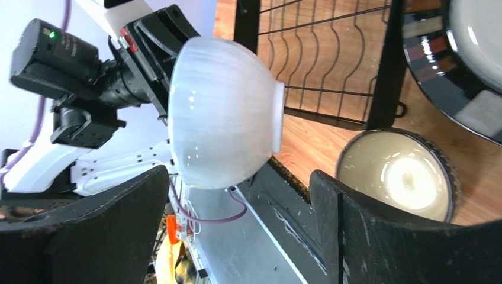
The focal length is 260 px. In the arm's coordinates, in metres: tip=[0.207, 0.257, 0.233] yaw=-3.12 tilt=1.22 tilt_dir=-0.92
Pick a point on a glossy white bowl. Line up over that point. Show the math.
Glossy white bowl: at (225, 110)
Where the gripper would land: (414, 155)
Gap right in the picture ≈ -0.008 m
Gap up in the picture ≈ 0.036 m
Picture right, in the arm's axes = (cos(yaw), sin(yaw)) = (cos(-3.12), sin(-3.12)) = (-1.000, -0.022)
Picture up, in the arm's axes = (-sin(yaw), cos(yaw)) = (0.022, -1.000)
Move = gap right * picture right + gap up * picture up = -0.008 * (-1.000, -0.022) + 0.036 * (0.022, -1.000) = (0.009, -0.036) m
New position = tip + move = (0.207, 0.257) + (0.009, -0.036) = (0.216, 0.221) m
Length of the move = sqrt(0.009^2 + (-0.036)^2) = 0.037 m
Lined up before moving (within 0.02 m)? 0.037 >= 0.02, so no
